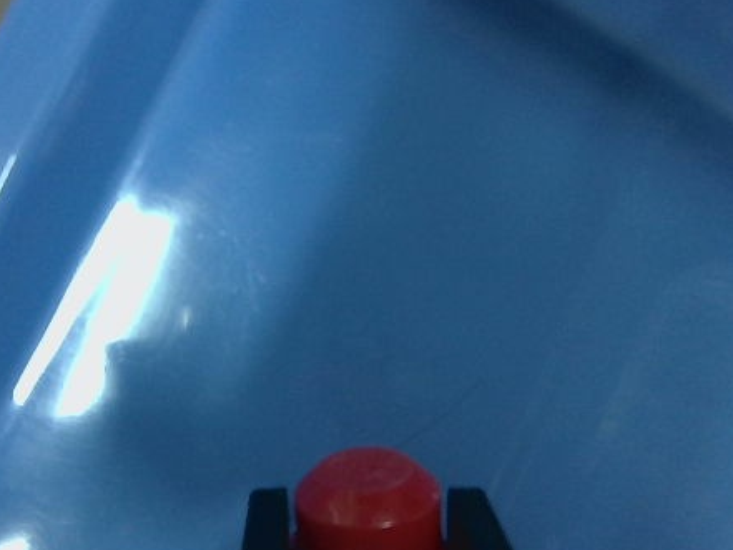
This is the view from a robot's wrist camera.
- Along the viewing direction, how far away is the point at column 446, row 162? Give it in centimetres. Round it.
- 17 cm.
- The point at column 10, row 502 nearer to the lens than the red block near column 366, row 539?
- No.
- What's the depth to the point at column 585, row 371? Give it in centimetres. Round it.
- 18 cm.
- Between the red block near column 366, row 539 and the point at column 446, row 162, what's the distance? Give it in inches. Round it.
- 3 in.
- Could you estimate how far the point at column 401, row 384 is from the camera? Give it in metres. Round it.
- 0.17 m.
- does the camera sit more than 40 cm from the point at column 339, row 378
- No.
